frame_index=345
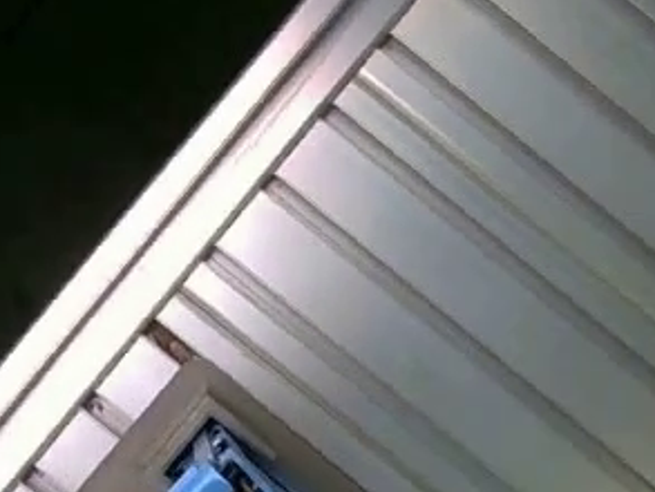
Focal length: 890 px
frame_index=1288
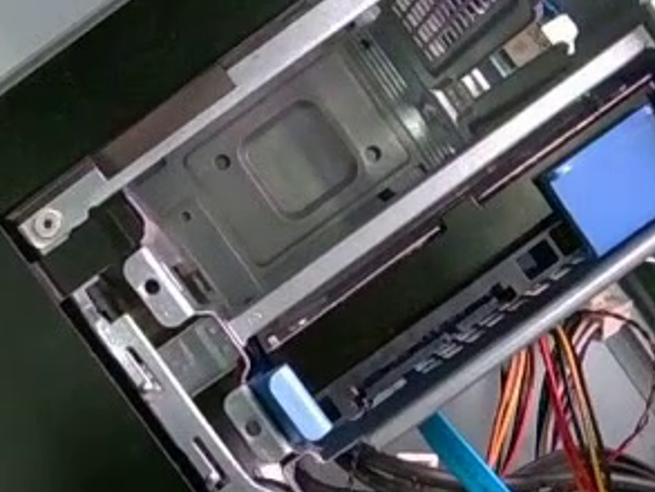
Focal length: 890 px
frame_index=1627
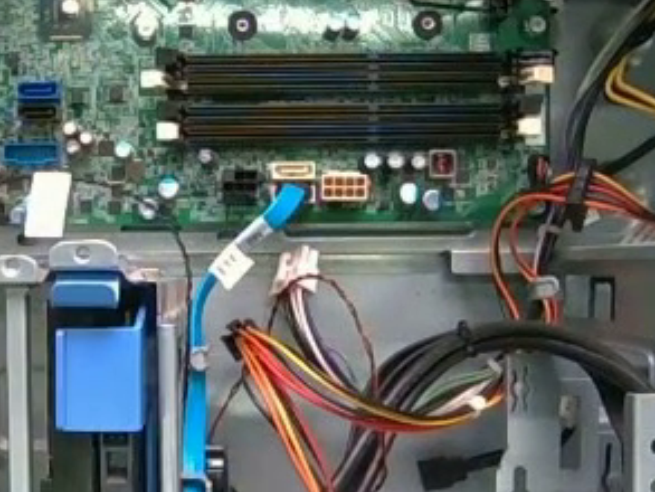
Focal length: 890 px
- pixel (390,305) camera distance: 383 millimetres.
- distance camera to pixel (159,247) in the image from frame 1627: 365 millimetres.
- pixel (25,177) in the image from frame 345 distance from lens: 1163 millimetres.
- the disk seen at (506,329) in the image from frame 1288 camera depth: 203 millimetres.
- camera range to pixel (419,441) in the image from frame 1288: 350 millimetres.
